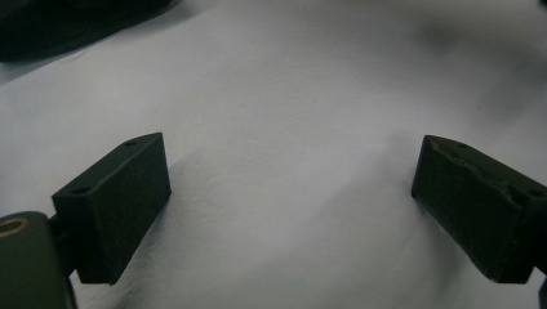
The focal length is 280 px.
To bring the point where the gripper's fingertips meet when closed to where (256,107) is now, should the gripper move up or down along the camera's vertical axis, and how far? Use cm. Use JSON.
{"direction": "up", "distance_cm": 2.6}

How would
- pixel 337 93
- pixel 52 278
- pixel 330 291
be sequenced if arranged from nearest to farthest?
pixel 52 278 → pixel 330 291 → pixel 337 93

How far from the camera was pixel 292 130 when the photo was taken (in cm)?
11.1

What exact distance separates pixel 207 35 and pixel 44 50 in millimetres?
70

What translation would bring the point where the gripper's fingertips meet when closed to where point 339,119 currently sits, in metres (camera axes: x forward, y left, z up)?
(0.002, -0.017, 0.021)

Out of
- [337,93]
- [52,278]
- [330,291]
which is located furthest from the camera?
[337,93]

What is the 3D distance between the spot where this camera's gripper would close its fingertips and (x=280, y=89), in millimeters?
36

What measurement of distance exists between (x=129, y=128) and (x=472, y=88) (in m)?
0.146

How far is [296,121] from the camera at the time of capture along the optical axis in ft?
0.372

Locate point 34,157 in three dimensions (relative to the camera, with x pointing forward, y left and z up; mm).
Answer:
(102, 88, -1)

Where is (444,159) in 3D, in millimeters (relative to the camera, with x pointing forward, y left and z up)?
(75, -47, -1)

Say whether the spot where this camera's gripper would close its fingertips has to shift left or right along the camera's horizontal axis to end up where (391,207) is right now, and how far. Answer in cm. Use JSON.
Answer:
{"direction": "right", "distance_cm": 3.2}

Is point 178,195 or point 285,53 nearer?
point 178,195

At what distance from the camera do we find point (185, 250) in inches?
3.57

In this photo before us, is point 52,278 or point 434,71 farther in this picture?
point 434,71

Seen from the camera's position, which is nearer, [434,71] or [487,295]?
[487,295]

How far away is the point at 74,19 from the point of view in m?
0.120

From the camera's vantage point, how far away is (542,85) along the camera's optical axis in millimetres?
122

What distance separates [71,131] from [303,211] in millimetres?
94

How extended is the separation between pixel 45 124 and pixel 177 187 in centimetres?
6.0

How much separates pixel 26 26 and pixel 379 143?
0.152 metres

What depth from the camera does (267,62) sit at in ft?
0.412

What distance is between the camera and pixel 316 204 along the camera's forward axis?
0.325ft

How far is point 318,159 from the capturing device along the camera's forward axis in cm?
10.7

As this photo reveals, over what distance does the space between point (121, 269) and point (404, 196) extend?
9.2cm

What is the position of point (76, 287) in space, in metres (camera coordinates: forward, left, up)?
(0.080, 0.057, -0.039)

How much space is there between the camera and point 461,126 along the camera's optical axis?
4.49 inches
